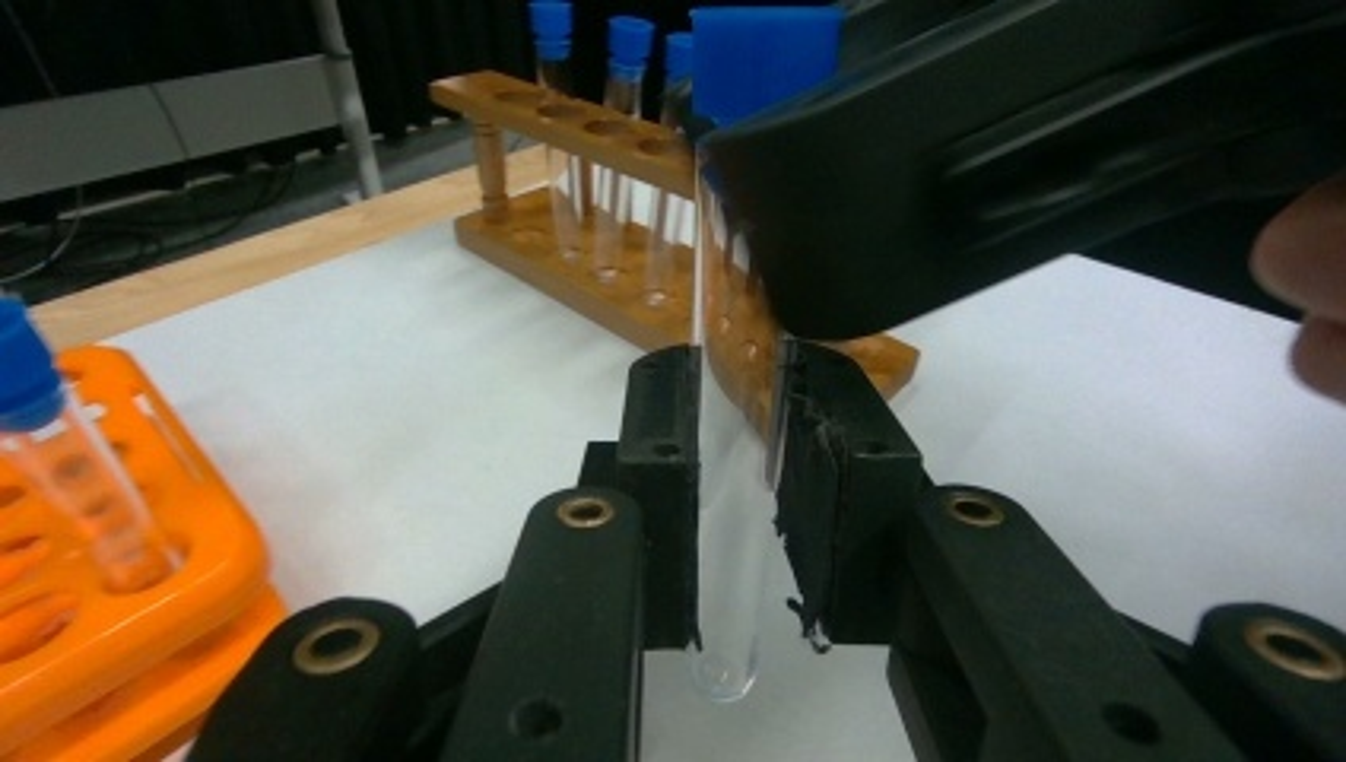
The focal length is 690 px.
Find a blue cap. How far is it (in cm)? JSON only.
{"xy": [763, 55], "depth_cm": 6.0}
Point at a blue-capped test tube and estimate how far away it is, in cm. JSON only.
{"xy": [630, 30], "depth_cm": 25.8}
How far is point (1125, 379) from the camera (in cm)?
30.3
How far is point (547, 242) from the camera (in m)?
0.35
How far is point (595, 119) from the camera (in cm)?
29.0
